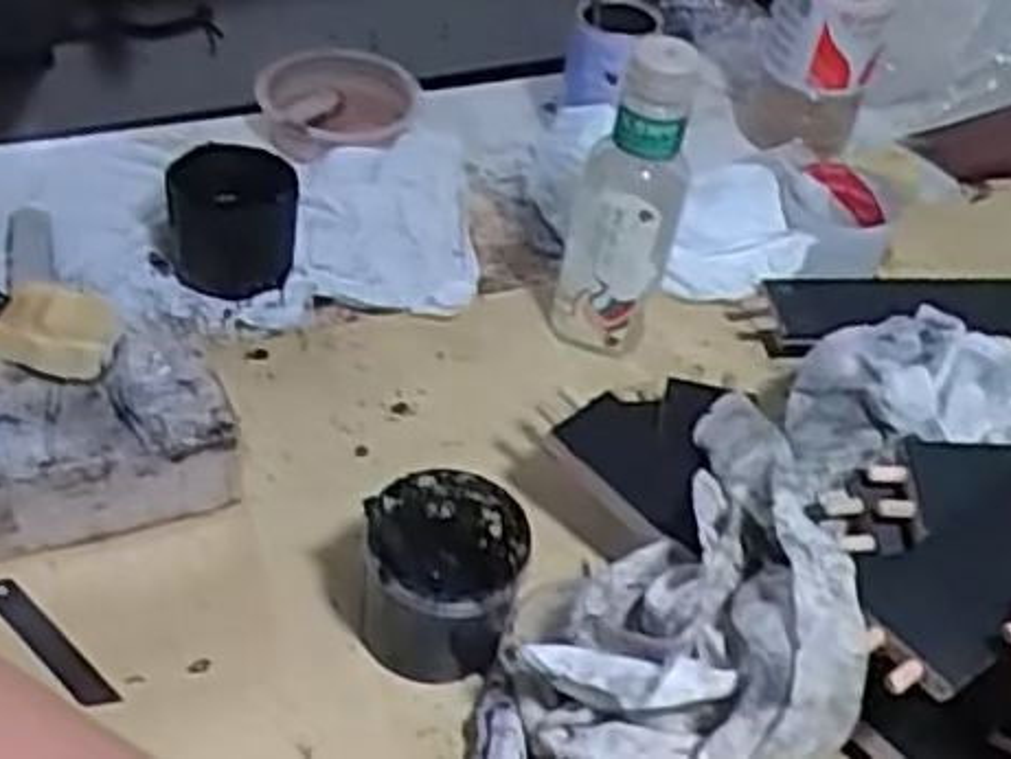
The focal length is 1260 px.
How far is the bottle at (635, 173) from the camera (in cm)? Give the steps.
Edge pixels: (679, 38), (584, 348)
Actual span ≈ 19.3 cm
Span in the image = sqrt((679 - 584)^2 + (348 - 38)^2) = 324 px
Distance = focal length * actual span / span in the image = 1260 * 19.3 / 324 = 75.1 cm
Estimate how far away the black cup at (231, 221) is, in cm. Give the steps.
Edge pixels: (229, 143), (229, 301)
Actual span ≈ 10.3 cm
Span in the image = 301 - 143 = 158 px
Distance = focal length * actual span / span in the image = 1260 * 10.3 / 158 = 82.1 cm
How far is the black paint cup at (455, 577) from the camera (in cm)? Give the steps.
Edge pixels: (442, 468), (442, 684)
Actual span ≈ 10.7 cm
Span in the image = 684 - 468 = 216 px
Distance = focal length * actual span / span in the image = 1260 * 10.7 / 216 = 62.4 cm
